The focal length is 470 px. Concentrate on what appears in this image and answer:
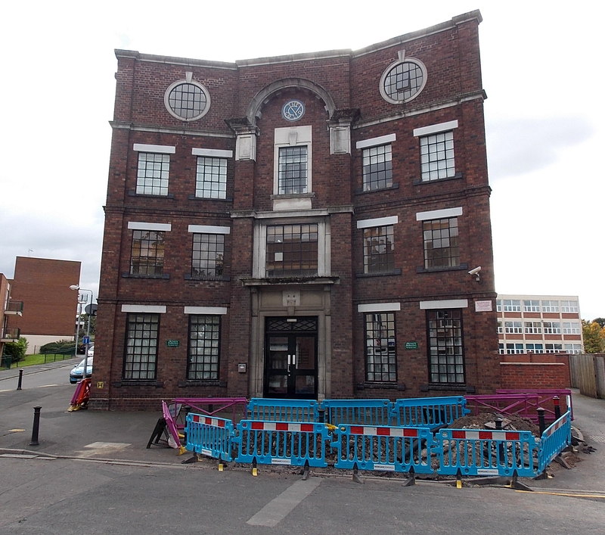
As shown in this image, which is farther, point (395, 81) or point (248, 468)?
point (395, 81)

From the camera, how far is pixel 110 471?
29.3ft

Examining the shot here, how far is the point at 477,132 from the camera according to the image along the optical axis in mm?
15570

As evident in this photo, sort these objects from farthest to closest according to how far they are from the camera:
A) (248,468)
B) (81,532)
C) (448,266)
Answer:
(448,266), (248,468), (81,532)

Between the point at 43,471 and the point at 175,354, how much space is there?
808 cm

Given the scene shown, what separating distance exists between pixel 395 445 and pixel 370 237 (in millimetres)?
9462

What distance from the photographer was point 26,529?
19.4 feet

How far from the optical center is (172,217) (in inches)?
702

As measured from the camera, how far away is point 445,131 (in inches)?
637

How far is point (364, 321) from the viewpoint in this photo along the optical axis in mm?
16469

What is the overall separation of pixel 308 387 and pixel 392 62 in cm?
1215

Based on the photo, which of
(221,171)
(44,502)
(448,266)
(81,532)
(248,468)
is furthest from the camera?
(221,171)

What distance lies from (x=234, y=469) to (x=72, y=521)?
344 centimetres

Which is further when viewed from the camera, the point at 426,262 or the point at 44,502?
the point at 426,262

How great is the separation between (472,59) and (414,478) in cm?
1370

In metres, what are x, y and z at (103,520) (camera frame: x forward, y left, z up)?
(6.21, 2.62, -3.33)

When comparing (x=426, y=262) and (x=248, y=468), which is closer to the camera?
(x=248, y=468)

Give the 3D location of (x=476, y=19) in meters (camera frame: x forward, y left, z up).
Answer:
(15.96, -5.89, 8.41)

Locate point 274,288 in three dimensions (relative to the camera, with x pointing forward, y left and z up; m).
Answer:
(16.84, 1.02, -0.76)

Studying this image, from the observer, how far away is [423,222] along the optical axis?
1616 cm

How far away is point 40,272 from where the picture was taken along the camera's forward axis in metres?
65.2

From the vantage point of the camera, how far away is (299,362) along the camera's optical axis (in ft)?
54.3

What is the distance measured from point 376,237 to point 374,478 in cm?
971
